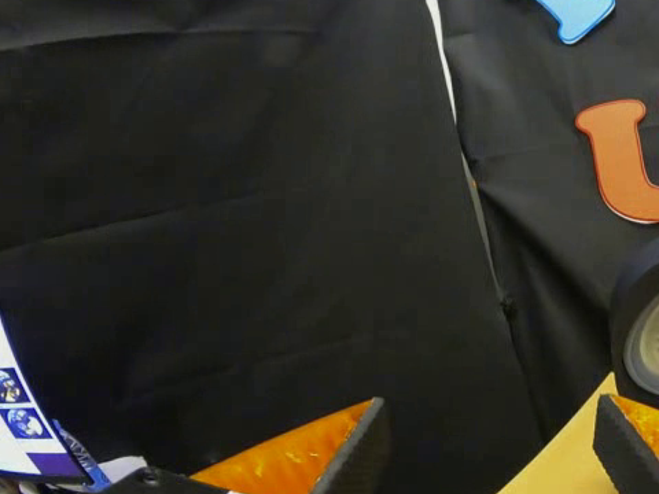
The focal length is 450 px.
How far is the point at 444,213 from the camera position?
90.8 centimetres

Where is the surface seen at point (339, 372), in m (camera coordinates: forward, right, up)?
(0.802, 0.005, -0.265)

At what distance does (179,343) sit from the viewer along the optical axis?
69.9 centimetres

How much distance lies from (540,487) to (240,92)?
840mm

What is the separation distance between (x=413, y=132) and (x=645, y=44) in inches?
21.10

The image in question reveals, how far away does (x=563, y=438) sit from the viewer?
0.521m

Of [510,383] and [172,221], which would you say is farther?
[510,383]

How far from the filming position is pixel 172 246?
0.705 m

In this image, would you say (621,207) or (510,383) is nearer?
(621,207)

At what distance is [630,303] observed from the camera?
10.45 inches

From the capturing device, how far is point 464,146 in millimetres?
946

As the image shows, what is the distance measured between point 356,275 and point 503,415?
543 millimetres

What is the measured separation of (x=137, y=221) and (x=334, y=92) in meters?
0.460

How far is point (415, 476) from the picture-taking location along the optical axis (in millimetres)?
833

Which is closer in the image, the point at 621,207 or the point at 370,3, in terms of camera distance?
the point at 621,207

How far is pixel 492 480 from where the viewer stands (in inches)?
35.75

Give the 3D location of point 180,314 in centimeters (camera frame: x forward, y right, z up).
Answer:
(70.4, -25.8, -12.7)

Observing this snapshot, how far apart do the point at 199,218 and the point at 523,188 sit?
2.166ft

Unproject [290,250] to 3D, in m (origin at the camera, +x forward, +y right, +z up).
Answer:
(0.782, -0.071, -0.008)

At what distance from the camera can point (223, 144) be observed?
29.23 inches

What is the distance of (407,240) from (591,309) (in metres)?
0.423
